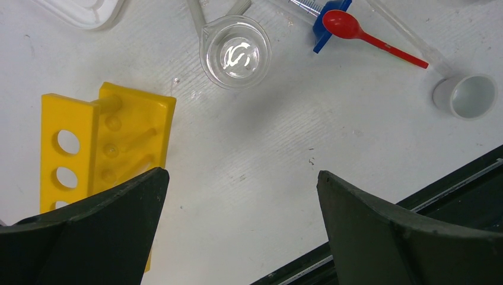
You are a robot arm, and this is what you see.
Pushed sideways the short way to the frame's border, which border does the yellow holed tube rack located at (119, 124) hit, right or left?
Answer: Left.
If the camera pans left, will the yellow holed tube rack located at (119, 124) drift toward the middle of the frame?
Answer: Yes.
